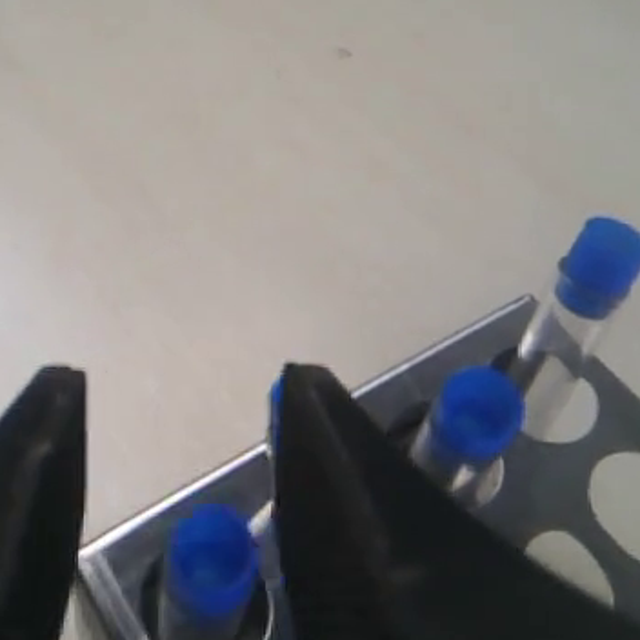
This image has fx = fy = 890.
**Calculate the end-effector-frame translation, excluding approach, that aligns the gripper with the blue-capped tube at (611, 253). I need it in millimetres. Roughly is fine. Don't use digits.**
Right seventy-three millimetres, up eight millimetres

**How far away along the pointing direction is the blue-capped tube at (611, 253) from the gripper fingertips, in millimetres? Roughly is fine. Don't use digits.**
Thirty-nine millimetres

